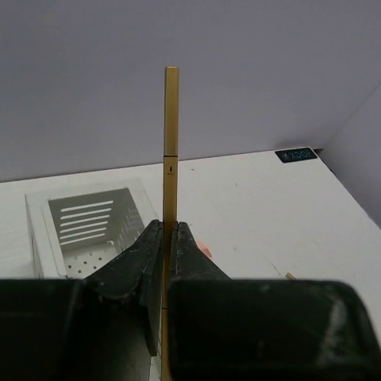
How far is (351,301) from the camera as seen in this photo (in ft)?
0.109

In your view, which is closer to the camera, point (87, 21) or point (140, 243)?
point (140, 243)

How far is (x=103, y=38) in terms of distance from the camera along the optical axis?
0.319 m

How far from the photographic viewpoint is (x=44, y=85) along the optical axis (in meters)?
0.329

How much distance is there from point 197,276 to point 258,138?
54.3 cm

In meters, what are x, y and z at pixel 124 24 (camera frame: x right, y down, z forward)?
(-0.068, -0.170, 0.317)

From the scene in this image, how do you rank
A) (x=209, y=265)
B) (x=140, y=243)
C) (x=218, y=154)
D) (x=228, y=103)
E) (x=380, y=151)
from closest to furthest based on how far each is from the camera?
(x=209, y=265)
(x=140, y=243)
(x=228, y=103)
(x=218, y=154)
(x=380, y=151)

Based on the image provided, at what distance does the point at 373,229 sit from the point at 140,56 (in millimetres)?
520

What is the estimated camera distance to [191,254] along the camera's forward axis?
100mm

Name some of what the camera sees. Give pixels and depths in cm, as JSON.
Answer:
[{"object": "thin wooden stick", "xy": [170, 144], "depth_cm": 14.2}, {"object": "white slatted box", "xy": [44, 230], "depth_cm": 24.6}]

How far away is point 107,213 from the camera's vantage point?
321mm

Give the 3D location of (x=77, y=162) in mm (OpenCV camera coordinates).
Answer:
(-161, -40, 437)

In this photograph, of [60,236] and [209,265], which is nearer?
[209,265]

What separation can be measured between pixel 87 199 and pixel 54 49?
0.509 ft

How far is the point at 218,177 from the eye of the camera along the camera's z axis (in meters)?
0.547

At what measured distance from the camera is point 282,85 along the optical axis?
1.647ft

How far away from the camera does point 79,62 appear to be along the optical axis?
32.7cm

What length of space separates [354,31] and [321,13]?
0.304ft
